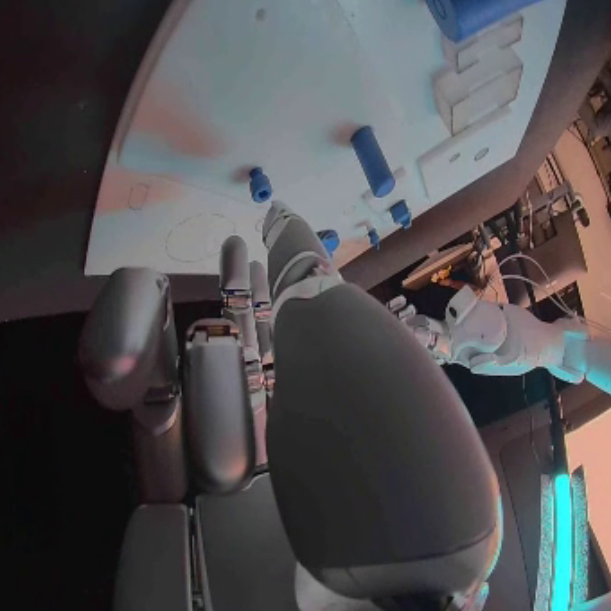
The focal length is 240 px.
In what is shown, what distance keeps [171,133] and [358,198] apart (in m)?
0.190

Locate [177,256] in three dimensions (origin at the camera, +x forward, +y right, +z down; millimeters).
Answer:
(202, -116, -37)

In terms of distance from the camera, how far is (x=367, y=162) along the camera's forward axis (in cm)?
14.1

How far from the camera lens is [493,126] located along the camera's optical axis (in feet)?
0.590

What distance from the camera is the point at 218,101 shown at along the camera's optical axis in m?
0.102

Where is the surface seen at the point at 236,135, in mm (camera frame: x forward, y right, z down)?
(125, -40, -79)

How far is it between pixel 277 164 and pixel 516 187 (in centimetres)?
60.9

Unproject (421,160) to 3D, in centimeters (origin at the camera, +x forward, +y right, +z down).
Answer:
(21.5, 11.6, -12.0)

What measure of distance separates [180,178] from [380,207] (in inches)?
8.79

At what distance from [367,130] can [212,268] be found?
18.9 cm

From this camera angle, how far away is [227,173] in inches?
5.79

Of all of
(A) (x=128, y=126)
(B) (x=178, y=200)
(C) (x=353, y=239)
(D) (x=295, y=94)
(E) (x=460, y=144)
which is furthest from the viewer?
(C) (x=353, y=239)

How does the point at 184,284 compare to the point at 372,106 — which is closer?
the point at 372,106

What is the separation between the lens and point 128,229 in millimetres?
145

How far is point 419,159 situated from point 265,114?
170 mm

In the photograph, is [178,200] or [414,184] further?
[414,184]

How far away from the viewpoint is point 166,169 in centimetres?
11.9

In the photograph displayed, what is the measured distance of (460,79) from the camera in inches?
4.55

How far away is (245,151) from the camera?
0.455 feet

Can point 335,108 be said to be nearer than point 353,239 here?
Yes

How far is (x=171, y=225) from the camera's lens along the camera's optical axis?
16.5 centimetres

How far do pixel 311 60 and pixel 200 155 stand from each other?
74mm

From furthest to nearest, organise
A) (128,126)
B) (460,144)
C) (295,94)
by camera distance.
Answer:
(460,144) > (295,94) > (128,126)
